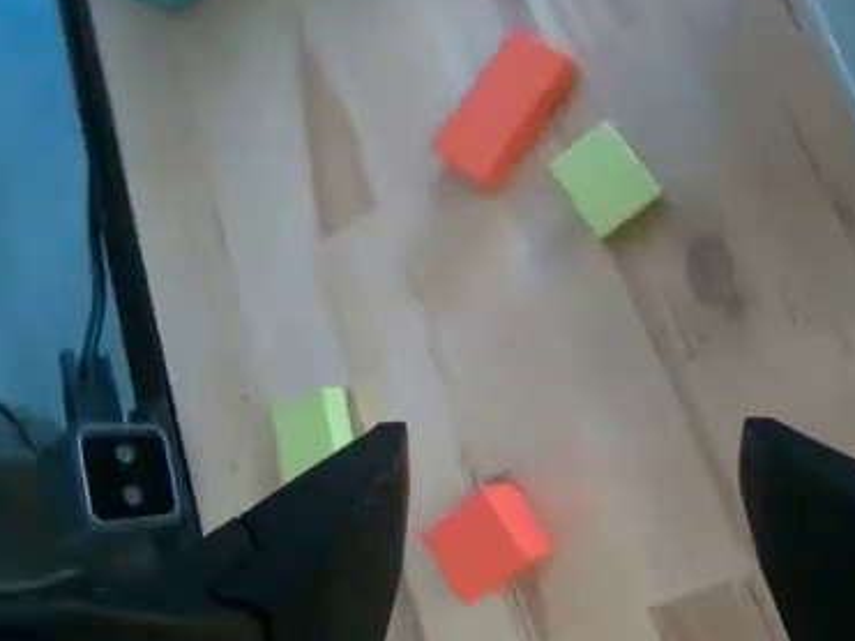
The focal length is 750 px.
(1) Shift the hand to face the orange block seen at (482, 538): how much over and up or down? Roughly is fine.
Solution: left: 2cm; down: 10cm
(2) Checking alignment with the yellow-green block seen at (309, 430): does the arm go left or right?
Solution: left
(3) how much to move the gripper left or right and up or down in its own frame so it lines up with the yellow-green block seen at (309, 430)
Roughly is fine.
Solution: left: 9cm; down: 9cm
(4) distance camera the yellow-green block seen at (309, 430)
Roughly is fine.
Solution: 31cm
